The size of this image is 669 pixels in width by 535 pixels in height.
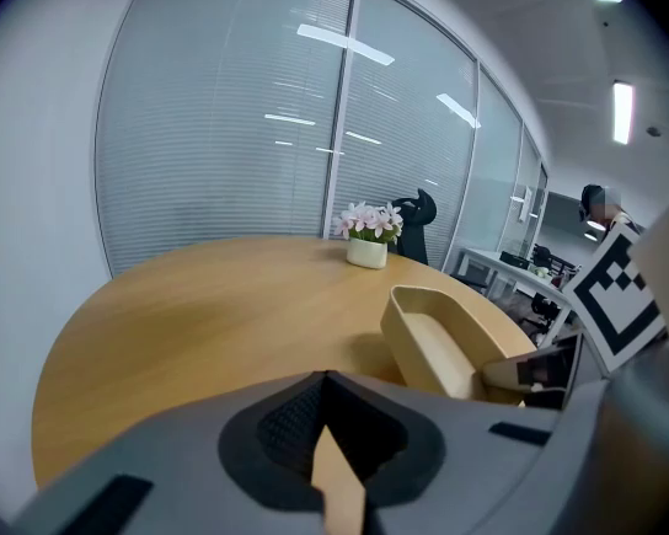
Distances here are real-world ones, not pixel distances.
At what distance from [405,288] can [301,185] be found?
2.381 feet

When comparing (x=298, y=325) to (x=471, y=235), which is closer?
(x=298, y=325)

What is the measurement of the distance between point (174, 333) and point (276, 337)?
14.2 centimetres

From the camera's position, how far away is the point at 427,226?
3.906ft

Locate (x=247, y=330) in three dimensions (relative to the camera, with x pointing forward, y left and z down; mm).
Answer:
(228, 118, 85)

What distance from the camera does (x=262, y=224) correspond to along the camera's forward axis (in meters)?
0.785

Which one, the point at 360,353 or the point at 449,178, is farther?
the point at 449,178

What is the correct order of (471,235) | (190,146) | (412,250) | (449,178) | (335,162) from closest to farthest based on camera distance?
(190,146) → (335,162) → (412,250) → (449,178) → (471,235)

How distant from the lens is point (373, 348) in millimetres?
235

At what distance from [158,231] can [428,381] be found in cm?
97.4

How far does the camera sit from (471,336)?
199 mm

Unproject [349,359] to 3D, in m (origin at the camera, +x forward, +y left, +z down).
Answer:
(0.211, -0.020, 0.113)

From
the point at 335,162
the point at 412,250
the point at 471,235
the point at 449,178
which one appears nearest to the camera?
the point at 335,162

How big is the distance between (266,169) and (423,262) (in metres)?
0.937

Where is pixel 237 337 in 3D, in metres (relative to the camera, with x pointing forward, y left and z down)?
(0.211, 0.125, 0.090)

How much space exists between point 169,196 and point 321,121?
712 millimetres

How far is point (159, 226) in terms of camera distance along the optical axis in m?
0.590

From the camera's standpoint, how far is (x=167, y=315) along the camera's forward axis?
21.5cm

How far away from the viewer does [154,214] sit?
566 millimetres

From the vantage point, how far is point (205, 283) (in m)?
0.322

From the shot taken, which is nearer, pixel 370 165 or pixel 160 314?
pixel 160 314

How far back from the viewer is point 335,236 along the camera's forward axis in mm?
930

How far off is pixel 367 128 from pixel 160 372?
42.72 inches
